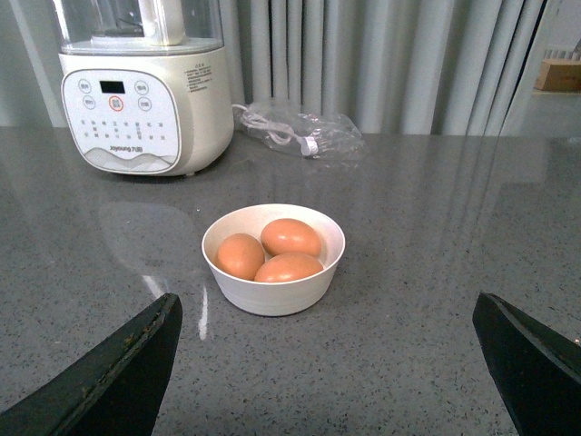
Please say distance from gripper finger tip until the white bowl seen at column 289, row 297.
About 17.1 cm.
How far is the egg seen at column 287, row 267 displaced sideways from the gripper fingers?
Left: 1.1 cm.
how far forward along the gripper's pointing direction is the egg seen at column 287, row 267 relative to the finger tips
About 14.6 cm.
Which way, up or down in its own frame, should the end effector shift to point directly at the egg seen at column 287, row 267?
Down.
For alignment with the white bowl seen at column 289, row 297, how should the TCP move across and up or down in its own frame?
Left: 1.0 cm; down: 11.2 cm.
